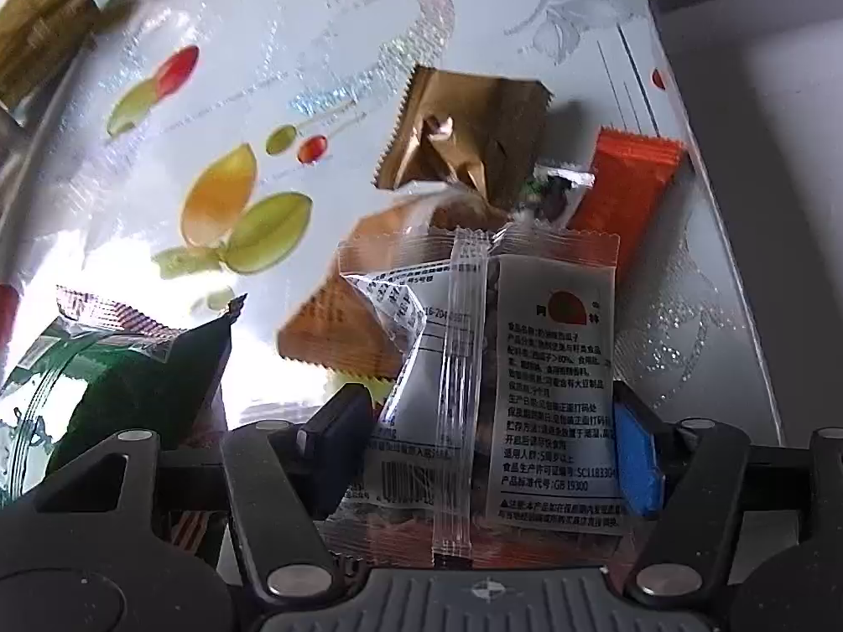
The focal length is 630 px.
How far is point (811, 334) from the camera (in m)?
0.170
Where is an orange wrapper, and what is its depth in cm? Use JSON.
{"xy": [634, 168], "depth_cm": 21.4}
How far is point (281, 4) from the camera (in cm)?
38.7
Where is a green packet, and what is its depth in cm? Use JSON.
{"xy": [103, 369], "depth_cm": 14.6}
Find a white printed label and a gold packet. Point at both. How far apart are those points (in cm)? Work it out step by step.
White printed label: at (550, 475), depth ≈ 11.6 cm
Gold packet: at (466, 131), depth ≈ 22.5 cm
Difference across the image ≈ 8.9 cm
Depth difference = 22.5 − 11.6 = 10.9 cm
Straight-line distance = √(difference across the image² + depth difference²) = √(8.9² + 10.9²) = 14.1 cm
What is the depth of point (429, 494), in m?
0.115
